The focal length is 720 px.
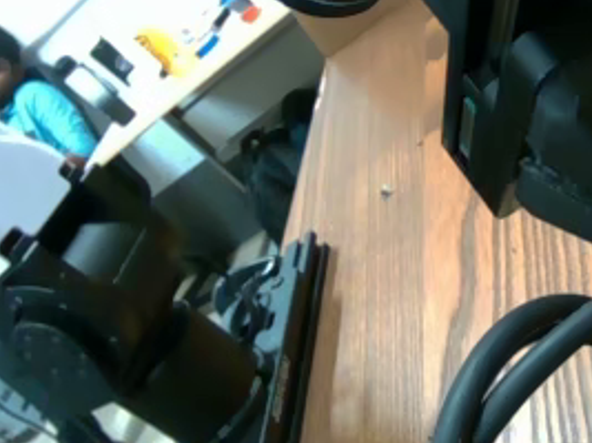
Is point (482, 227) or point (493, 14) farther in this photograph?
point (482, 227)

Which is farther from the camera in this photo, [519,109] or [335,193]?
[335,193]

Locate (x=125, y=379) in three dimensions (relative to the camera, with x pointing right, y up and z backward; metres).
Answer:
(-0.076, -0.073, -0.344)

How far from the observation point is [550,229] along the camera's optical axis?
34.8cm

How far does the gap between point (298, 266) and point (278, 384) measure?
0.348 ft

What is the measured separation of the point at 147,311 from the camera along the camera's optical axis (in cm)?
34.7

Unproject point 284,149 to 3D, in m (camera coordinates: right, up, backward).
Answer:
(-0.026, 0.231, -2.398)

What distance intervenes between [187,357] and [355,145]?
11.83 inches

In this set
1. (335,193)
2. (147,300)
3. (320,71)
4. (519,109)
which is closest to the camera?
(519,109)

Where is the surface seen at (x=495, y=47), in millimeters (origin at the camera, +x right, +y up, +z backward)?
(38, 33, -135)

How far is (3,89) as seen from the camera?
2.621m

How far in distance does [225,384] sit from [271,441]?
0.038m

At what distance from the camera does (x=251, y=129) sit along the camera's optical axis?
2.541 meters

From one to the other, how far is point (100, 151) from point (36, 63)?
18.04 inches

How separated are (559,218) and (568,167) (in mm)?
26

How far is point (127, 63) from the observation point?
8.016ft

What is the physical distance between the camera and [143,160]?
8.777ft

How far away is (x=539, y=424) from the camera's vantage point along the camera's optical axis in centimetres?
27.2

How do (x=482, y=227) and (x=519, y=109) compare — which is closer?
(x=519, y=109)

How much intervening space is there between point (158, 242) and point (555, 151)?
0.263 meters

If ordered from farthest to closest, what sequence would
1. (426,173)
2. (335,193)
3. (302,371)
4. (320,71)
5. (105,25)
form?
(105,25) > (320,71) > (335,193) > (426,173) > (302,371)

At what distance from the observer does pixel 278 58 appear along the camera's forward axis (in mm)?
2344

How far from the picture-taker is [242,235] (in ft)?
9.158
